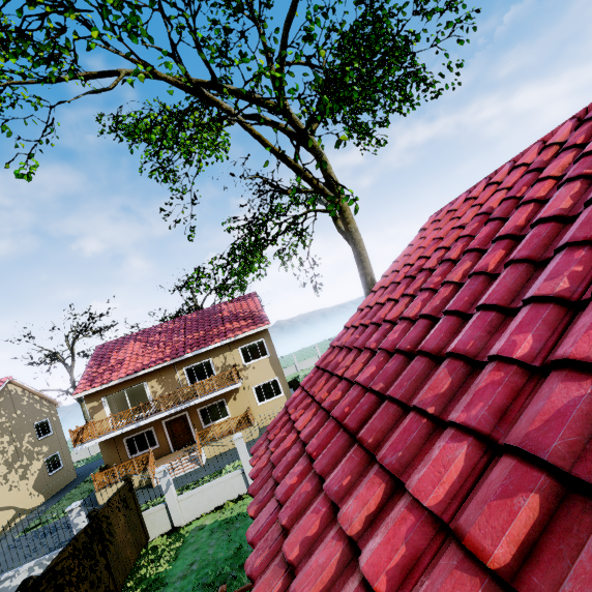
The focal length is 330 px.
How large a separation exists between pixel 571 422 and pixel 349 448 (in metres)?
2.11

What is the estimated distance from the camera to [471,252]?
148 inches

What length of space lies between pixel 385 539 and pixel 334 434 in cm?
187

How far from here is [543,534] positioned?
4.16 ft

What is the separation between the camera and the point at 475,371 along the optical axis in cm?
235

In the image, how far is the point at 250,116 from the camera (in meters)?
21.4

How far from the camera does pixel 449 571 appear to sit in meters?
1.40

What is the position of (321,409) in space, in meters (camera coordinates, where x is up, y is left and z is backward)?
(-1.52, -0.34, -4.42)

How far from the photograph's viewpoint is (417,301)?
4113 mm

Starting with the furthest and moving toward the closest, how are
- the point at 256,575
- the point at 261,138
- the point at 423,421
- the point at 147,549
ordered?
the point at 261,138, the point at 147,549, the point at 256,575, the point at 423,421

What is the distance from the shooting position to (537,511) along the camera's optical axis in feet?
4.31

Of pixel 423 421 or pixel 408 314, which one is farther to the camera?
pixel 408 314

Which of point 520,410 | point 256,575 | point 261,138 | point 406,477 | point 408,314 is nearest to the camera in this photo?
point 520,410

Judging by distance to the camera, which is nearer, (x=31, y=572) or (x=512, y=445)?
(x=512, y=445)

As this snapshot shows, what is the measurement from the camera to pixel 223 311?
27619mm

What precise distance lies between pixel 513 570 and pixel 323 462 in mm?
2130

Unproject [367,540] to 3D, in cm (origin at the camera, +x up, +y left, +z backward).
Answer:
(-155, -46, -208)

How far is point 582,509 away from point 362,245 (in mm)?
20137

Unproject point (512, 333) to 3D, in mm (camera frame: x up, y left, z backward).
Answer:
(-242, -1396, -2083)

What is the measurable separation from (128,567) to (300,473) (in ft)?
38.5

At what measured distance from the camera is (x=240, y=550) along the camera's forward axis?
10004mm

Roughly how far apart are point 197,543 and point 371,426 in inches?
465

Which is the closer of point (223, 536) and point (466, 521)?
point (466, 521)
